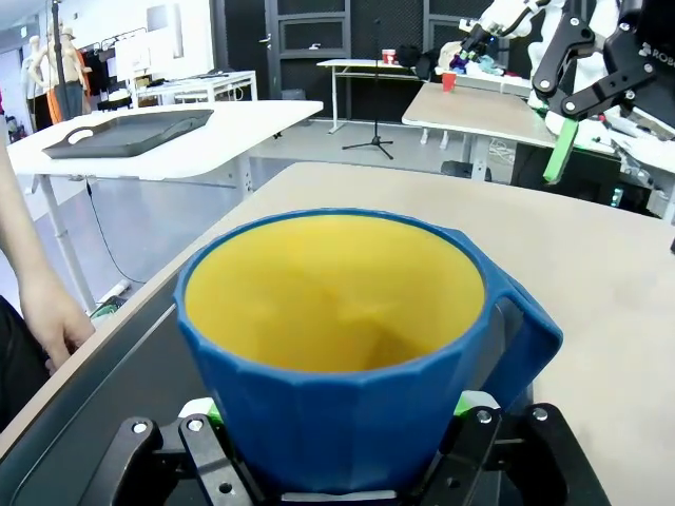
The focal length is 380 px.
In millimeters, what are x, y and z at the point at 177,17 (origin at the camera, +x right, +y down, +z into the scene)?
(-2126, -3255, 4076)

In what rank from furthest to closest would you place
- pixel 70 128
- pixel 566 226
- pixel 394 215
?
pixel 70 128
pixel 566 226
pixel 394 215

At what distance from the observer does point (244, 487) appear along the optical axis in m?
0.073

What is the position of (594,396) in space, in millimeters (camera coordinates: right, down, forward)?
(163, 87, 192)

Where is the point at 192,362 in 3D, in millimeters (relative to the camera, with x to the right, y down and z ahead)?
(-92, 65, 226)

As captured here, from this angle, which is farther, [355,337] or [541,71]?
[541,71]

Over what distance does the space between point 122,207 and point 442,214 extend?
273.9 centimetres

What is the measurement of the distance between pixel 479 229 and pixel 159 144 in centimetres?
63.3

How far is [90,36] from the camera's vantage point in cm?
433.7

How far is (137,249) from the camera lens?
6.594 feet

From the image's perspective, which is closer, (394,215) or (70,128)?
(394,215)

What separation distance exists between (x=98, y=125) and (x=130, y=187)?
2.272m

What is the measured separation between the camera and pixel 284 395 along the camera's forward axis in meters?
0.065

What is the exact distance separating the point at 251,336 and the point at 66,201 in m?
3.417

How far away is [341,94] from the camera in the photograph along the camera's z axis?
4.052 meters

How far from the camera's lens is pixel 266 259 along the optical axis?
12.1 cm

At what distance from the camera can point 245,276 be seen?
0.381 ft

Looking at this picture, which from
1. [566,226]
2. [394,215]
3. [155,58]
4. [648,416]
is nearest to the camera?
[394,215]

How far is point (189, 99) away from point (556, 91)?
12.444ft

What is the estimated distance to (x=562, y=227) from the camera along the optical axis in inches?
14.84

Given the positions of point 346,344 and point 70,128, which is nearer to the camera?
point 346,344

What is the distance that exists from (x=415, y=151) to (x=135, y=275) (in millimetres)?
2639

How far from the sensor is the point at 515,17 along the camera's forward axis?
1.099 metres
